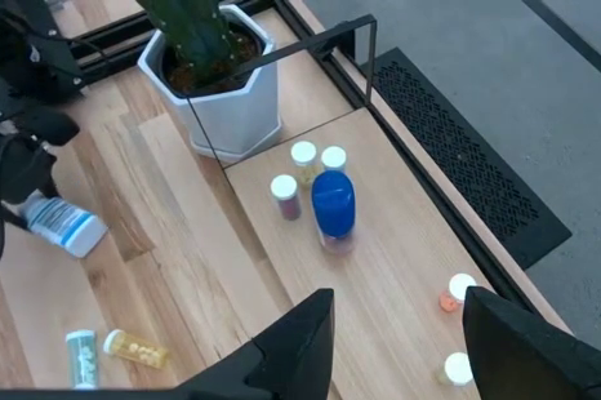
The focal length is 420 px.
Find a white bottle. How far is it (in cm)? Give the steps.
Pixel: (59, 221)
Opposite edges: (51, 241), (71, 205)
Span in pixels = sqrt((71 - 51)**2 + (241 - 205)**2) = 41 px
True span ~ 4.6 cm
Depth = focal length * true span / span in pixels = 420 * 4.6 / 41 = 47.1 cm
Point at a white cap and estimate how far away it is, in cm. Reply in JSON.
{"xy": [283, 186], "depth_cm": 42.8}
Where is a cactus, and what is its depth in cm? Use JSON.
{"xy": [191, 21], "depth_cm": 38.8}
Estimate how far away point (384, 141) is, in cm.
52.4
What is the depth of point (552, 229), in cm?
82.8
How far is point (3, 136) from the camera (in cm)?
41.2
